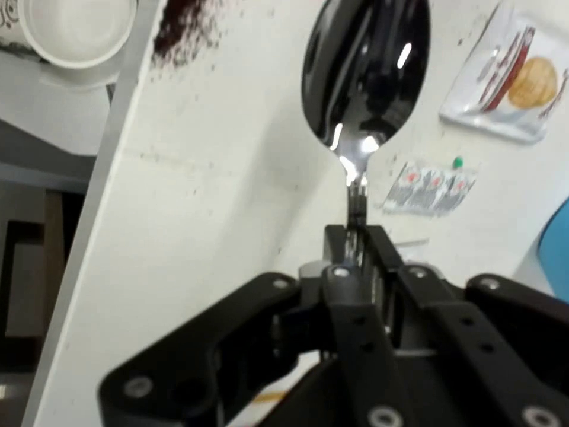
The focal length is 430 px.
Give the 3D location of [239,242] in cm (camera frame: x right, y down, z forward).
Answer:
(-2.9, 1.8, 27.3)

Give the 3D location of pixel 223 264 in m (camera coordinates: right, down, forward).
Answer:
(-0.040, 0.033, 0.279)

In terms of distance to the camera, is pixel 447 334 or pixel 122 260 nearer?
pixel 447 334

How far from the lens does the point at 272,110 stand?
9.01 inches

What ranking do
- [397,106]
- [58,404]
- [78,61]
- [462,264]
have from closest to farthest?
[397,106] < [58,404] < [462,264] < [78,61]

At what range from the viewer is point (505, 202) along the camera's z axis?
0.371 m

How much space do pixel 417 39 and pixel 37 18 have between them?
0.589m

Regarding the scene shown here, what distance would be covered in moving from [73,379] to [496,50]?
1.096 ft

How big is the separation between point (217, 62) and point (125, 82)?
47 millimetres

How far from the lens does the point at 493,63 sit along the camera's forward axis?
26.3 centimetres

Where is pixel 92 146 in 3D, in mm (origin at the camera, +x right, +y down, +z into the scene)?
(-254, -88, 568)

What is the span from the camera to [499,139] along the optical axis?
0.320m

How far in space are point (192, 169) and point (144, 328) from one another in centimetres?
12.0

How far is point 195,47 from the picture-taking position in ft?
0.637

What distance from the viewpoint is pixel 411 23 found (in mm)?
147

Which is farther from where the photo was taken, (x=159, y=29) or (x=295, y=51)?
(x=295, y=51)

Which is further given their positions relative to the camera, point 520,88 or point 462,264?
point 462,264

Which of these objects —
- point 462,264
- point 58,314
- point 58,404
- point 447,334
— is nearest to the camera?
point 447,334

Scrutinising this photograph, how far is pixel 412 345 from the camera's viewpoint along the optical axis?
116 mm

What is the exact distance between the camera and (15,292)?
0.451 metres

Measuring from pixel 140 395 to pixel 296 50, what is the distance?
180 mm

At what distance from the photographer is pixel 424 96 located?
266 mm
